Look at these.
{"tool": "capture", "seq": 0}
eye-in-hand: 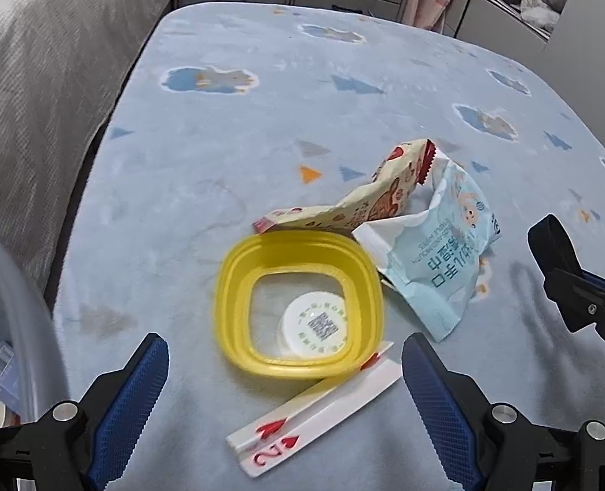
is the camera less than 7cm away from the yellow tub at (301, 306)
no

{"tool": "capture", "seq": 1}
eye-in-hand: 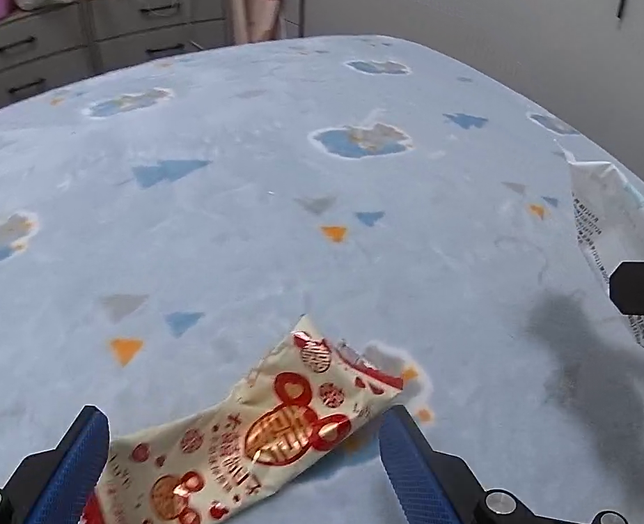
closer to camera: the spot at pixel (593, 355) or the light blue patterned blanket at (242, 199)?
spot at pixel (593, 355)

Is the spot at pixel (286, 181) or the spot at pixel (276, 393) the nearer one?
spot at pixel (276, 393)

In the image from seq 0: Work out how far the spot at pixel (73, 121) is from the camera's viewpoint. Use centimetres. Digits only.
55.7

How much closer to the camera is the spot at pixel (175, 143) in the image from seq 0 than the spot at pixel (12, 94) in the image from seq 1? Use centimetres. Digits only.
80.0

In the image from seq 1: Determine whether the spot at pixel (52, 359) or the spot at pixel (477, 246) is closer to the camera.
spot at pixel (52, 359)

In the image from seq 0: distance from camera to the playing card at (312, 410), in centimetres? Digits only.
13.4

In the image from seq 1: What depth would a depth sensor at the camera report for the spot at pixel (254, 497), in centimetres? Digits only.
13.2

